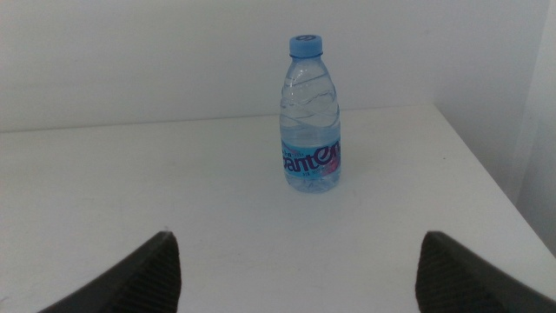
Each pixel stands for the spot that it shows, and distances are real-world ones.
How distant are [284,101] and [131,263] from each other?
32.2 cm

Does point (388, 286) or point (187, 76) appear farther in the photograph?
point (187, 76)

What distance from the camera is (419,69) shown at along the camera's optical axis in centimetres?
60.7

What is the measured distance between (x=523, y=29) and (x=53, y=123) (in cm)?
75.4

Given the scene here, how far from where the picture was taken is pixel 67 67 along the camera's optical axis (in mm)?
619

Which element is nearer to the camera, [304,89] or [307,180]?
[304,89]

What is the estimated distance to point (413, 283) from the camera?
32.3cm

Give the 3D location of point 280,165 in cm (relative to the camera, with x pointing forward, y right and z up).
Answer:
(50.0, 0.3, -1.3)

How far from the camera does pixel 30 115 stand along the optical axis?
0.663m

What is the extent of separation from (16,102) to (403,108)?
63.3cm

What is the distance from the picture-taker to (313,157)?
408 millimetres

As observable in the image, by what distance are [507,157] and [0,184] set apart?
77.8 cm

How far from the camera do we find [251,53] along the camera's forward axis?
1.970 ft

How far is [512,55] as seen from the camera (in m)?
0.591

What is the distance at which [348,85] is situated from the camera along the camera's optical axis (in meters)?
0.624

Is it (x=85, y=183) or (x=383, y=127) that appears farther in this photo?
(x=383, y=127)

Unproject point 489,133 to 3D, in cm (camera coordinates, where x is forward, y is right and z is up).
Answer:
(66.1, 35.4, 3.7)

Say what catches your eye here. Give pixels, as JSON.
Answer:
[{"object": "water bottle", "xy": [310, 113]}]
